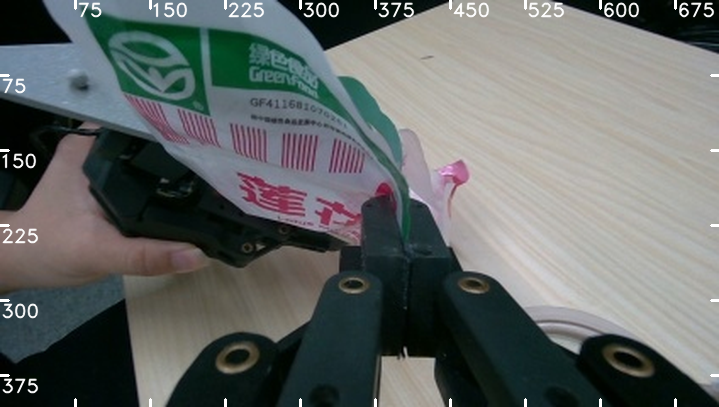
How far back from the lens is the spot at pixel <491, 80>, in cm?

40.1 cm

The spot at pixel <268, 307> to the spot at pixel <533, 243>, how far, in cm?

19.3 cm

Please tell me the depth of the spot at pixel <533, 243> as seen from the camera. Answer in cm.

26.2 cm

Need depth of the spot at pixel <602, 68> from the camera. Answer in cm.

38.9 cm

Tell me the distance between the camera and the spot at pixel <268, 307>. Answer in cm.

25.8 cm

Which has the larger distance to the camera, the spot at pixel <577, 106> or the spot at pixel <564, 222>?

The spot at pixel <577, 106>

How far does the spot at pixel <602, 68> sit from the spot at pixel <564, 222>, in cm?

22.6 cm

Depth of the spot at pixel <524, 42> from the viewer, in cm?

44.2 cm

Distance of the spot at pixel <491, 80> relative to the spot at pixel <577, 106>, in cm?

9.1 cm

